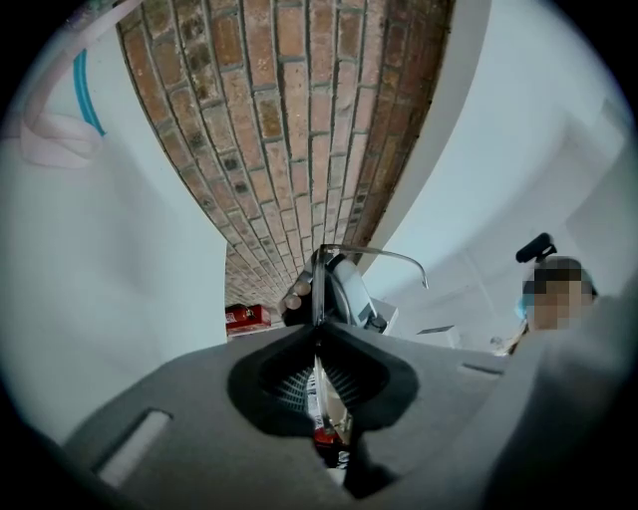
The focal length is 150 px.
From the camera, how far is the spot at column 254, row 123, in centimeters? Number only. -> 26.5
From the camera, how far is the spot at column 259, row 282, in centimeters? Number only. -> 101.7
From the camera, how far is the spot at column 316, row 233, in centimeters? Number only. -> 71.5
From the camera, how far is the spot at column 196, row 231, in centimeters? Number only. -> 37.8
